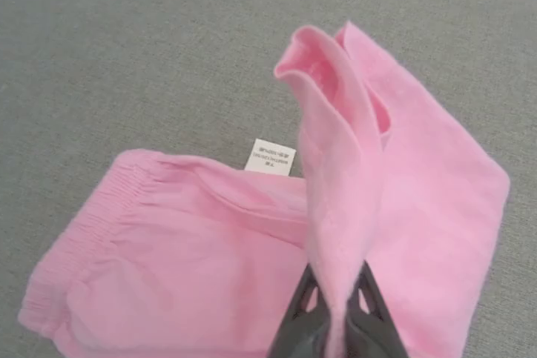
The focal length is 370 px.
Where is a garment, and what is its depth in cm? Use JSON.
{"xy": [182, 276], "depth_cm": 18.0}
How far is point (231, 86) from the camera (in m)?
0.250
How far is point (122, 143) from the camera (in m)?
0.233
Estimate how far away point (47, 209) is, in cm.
21.8
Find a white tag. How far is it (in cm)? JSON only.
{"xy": [271, 157], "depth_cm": 22.8}
